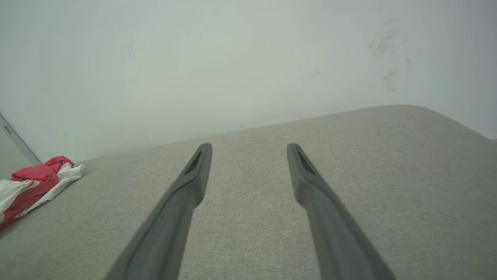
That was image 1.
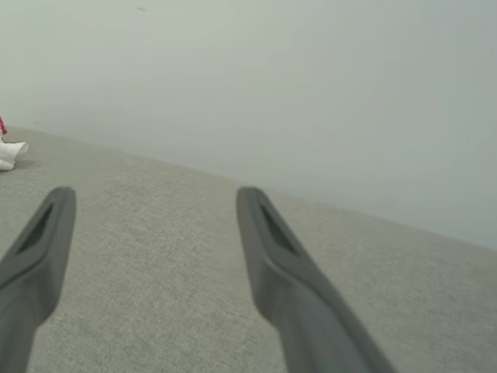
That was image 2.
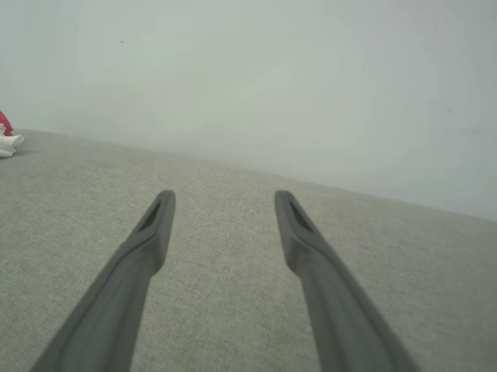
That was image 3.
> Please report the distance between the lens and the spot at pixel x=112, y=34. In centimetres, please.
Approx. 51 cm
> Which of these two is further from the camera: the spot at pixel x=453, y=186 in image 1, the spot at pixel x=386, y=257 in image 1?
The spot at pixel x=453, y=186 in image 1
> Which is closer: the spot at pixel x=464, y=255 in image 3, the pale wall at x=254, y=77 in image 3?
The spot at pixel x=464, y=255 in image 3
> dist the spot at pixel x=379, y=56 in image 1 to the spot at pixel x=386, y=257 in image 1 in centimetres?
Approx. 56 cm
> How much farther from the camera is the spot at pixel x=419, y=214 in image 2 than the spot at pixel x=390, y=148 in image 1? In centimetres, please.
28 cm
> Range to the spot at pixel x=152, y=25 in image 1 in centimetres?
Approx. 55 cm
